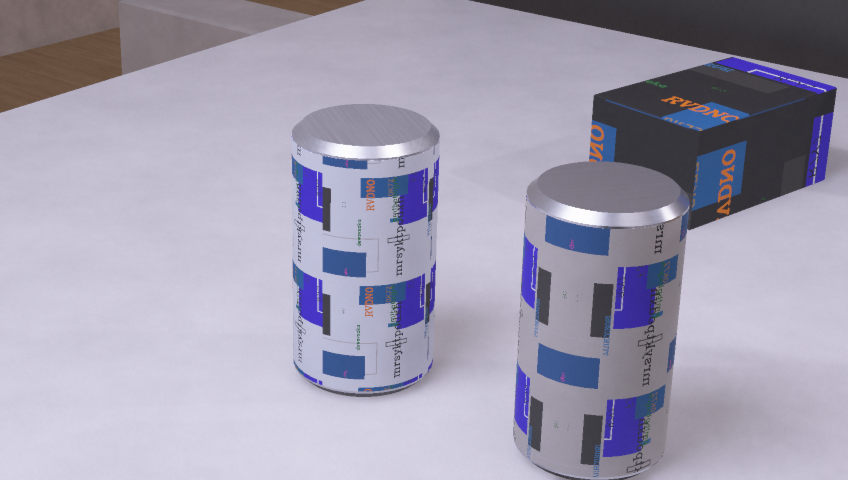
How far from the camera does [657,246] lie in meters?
0.618

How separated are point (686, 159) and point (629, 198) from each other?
28.6cm

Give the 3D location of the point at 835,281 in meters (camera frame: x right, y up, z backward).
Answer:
(0.223, -0.023, -0.855)

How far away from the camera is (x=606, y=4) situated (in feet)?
4.508

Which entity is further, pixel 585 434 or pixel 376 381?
pixel 376 381

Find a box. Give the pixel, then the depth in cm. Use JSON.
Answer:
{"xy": [720, 133], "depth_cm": 90.5}

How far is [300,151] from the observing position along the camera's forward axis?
68.7 centimetres

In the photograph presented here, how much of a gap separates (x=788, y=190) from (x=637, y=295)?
0.379 m

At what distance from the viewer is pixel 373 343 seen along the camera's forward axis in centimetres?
70.7

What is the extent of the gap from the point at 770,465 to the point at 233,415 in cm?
23.6

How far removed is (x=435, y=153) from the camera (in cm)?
69.5

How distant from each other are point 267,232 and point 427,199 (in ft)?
0.722

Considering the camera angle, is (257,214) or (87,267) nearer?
(87,267)

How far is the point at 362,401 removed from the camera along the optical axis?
0.719 metres

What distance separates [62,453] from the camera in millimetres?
670

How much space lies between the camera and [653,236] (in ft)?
2.018

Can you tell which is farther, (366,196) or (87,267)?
(87,267)

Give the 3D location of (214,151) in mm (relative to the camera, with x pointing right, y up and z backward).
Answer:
(-135, 57, -1017)
